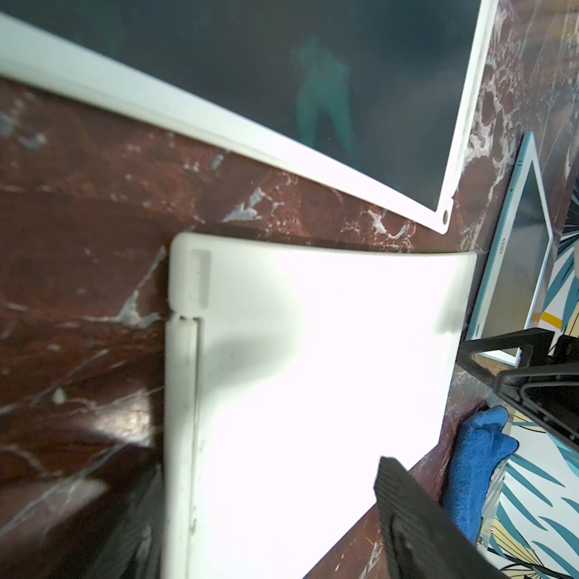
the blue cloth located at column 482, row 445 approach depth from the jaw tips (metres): 0.18
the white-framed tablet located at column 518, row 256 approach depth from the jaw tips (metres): 0.26
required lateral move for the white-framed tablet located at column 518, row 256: right
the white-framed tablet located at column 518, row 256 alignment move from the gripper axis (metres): right by 0.26, then down by 0.04
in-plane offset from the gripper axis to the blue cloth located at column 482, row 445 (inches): right by 9, then down by 8
